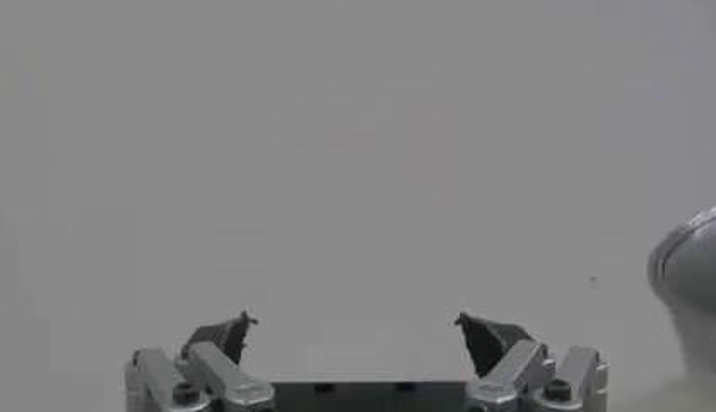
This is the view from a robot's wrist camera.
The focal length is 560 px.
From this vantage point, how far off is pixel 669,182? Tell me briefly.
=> Roughly 54.9 cm from the viewpoint.
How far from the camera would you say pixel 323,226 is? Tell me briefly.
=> Roughly 51.7 cm from the viewpoint.
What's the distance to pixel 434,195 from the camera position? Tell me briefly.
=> Roughly 52.6 cm.
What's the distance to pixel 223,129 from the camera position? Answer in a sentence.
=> I'd say 49.4 cm.
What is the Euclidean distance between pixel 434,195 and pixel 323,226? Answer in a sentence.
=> They're about 10.7 cm apart.
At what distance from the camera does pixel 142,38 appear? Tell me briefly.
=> Maybe 47.6 cm.
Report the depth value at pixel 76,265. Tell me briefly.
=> Approximately 49.4 cm.
